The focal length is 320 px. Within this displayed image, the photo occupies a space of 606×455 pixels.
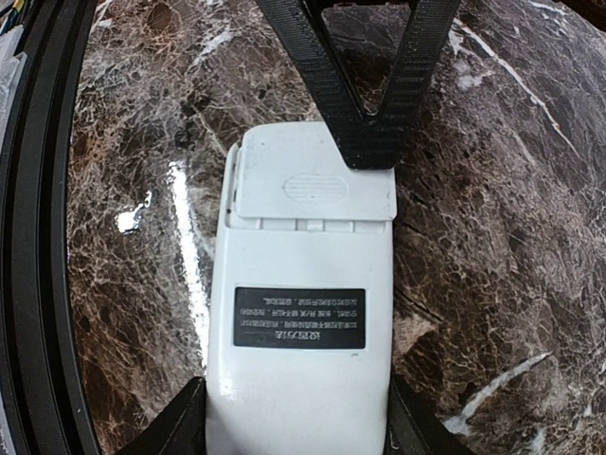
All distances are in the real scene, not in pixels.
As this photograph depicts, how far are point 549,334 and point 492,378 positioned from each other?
0.104ft

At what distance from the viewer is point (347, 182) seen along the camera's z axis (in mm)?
96

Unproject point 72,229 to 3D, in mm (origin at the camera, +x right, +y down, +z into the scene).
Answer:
(-96, 1, 118)

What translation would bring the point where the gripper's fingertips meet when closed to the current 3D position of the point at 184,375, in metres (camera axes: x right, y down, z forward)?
(-0.039, -0.001, 0.007)

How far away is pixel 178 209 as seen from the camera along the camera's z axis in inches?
4.62

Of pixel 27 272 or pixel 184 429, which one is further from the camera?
pixel 27 272

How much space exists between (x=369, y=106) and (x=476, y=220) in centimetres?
6.3

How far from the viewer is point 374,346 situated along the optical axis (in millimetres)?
84

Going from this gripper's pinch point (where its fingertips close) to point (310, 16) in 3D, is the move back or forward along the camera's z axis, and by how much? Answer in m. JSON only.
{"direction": "back", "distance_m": 0.022}

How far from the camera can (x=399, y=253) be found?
109mm

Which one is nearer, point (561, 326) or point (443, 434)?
point (443, 434)

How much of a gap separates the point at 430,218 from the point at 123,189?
0.121 metres

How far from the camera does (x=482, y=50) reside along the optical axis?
0.134m

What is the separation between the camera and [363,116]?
0.084 meters

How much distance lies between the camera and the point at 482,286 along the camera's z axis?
4.08 inches

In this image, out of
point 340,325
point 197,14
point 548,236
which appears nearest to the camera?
point 340,325

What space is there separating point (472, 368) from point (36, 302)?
17.8 cm

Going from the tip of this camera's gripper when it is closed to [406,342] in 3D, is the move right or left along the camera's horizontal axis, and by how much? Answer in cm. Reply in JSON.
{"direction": "right", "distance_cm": 3.7}

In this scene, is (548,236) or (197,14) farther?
(197,14)

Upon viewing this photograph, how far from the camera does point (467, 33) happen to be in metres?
0.138

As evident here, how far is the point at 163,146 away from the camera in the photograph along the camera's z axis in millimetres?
126

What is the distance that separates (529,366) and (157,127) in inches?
7.14

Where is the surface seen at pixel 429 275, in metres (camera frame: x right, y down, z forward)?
(0.047, 0.016, 0.106)

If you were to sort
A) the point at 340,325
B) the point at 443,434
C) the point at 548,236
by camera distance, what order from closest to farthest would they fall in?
1. the point at 443,434
2. the point at 340,325
3. the point at 548,236

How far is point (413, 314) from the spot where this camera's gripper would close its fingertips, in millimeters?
47

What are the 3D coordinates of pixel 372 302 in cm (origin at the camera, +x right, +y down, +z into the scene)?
(2.2, 2.1, 8.8)

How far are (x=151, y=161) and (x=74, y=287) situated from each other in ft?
0.204
